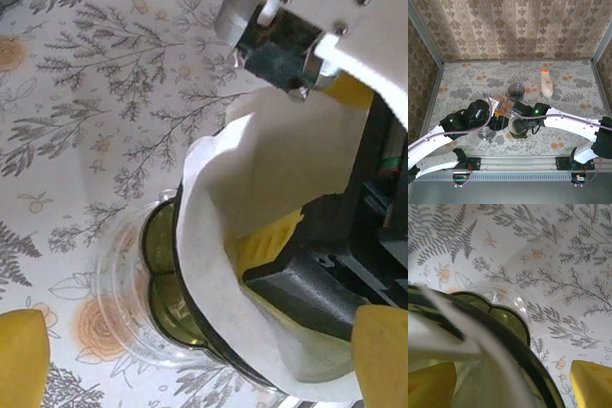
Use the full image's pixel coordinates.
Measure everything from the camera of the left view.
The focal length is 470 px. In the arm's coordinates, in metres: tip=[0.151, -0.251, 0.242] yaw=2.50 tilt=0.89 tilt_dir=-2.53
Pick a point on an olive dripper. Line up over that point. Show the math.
Olive dripper: at (163, 274)
Spot straight below the gripper: (71, 341)
Error right in the image ≈ 0.028 m
Error up in the image ≈ 0.028 m
Image right, in the arm's axes = (cos(yaw), sin(yaw)) = (cos(2.50), sin(2.50)) = (-0.801, 0.598)
Image up, in the arm's axes = (-sin(yaw), cos(yaw)) = (-0.598, -0.801)
Move = error right × image right + error up × image up = 0.028 × (-0.801, 0.598) + 0.028 × (-0.598, -0.801) = (-0.039, -0.006) m
Target = tip + move = (0.151, -0.251) + (-0.039, -0.006) = (0.112, -0.257) m
Length of the move = √((-0.039)² + (-0.006)²) = 0.039 m
Already lined up (within 0.02 m)? 0.039 ≥ 0.02, so no
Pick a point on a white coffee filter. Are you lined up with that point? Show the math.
White coffee filter: at (257, 180)
Spot straight below the gripper: (71, 341)
Error right in the image ≈ 0.045 m
Error up in the image ≈ 0.055 m
Image right, in the arm's axes = (cos(yaw), sin(yaw)) = (cos(2.50), sin(2.50)) = (-0.801, 0.598)
Image up, in the arm's axes = (-sin(yaw), cos(yaw)) = (-0.598, -0.801)
Move = error right × image right + error up × image up = 0.045 × (-0.801, 0.598) + 0.055 × (-0.598, -0.801) = (-0.069, -0.017) m
Target = tip + move = (0.151, -0.251) + (-0.069, -0.017) = (0.082, -0.268) m
Length of the move = √((-0.069)² + (-0.017)²) = 0.071 m
Lined up (within 0.02 m)? 0.071 ≥ 0.02, so no
